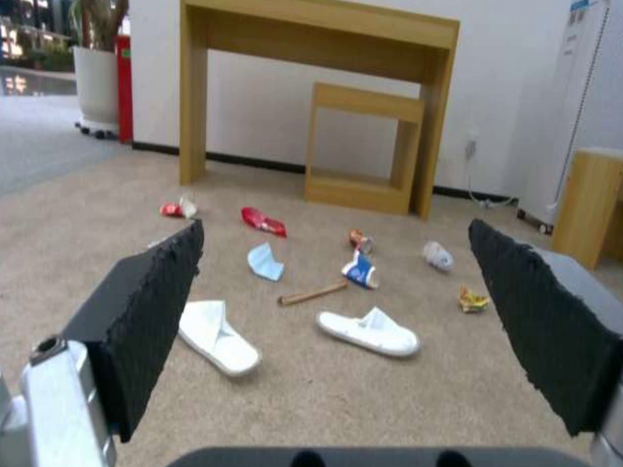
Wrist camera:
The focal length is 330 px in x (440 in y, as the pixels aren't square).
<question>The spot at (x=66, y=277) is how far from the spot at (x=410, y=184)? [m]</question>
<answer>1.49</answer>
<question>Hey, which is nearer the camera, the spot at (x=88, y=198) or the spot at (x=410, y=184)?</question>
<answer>spot at (x=88, y=198)</answer>
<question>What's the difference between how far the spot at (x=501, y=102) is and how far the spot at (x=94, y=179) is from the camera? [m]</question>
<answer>0.63</answer>
